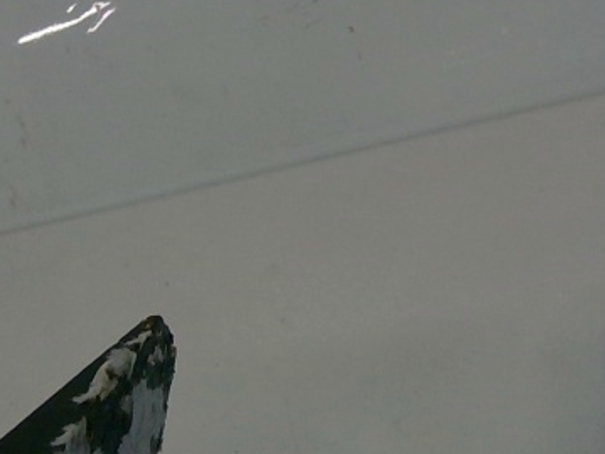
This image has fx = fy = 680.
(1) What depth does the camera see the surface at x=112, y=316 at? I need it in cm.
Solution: 44.2 centimeters.
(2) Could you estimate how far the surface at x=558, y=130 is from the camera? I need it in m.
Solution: 0.347 meters.
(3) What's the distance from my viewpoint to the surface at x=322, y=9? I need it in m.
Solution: 0.392 meters.
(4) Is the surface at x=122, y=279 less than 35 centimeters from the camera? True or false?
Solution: False.
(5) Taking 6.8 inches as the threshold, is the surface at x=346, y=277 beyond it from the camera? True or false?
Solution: True.
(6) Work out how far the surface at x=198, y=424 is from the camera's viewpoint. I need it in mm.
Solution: 355 millimeters.
